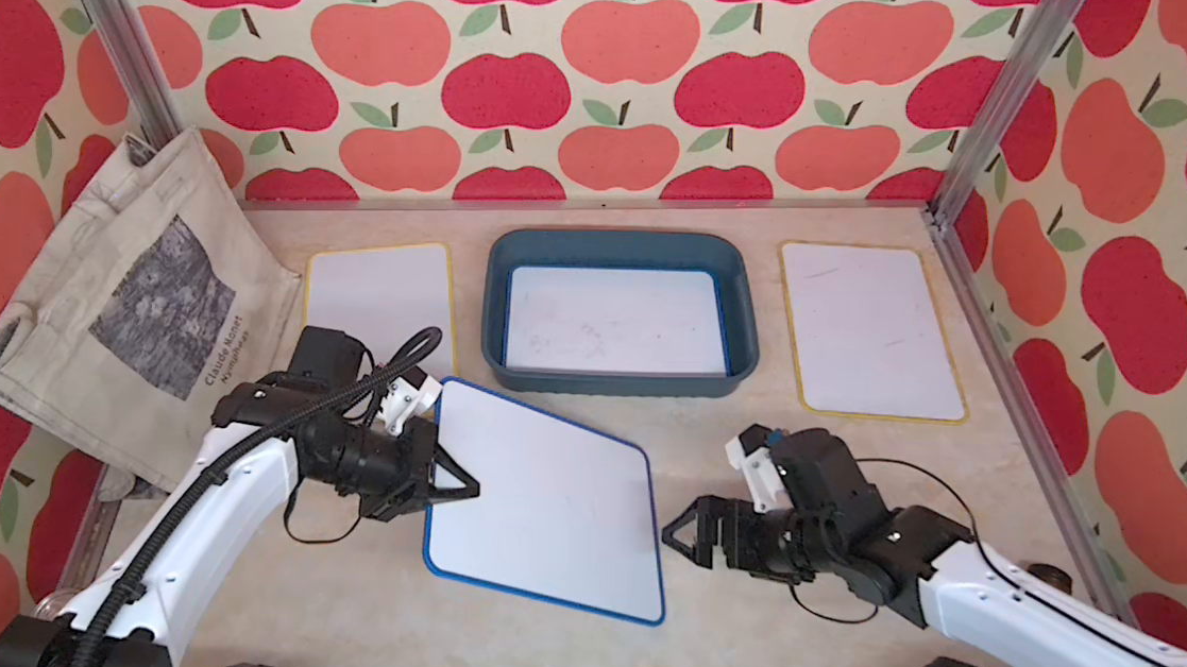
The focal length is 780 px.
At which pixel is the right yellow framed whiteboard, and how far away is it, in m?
(869, 339), 1.068 m
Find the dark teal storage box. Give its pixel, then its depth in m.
(723, 251), 1.086 m
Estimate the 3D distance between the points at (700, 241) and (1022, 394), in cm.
48.6
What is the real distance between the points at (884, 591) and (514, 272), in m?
0.652
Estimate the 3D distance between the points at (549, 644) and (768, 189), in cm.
78.5
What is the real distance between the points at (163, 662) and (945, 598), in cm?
51.9
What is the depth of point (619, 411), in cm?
100.1
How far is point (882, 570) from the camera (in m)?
0.609
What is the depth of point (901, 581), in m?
0.592
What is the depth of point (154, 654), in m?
0.413
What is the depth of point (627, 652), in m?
0.819
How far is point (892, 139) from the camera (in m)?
1.181
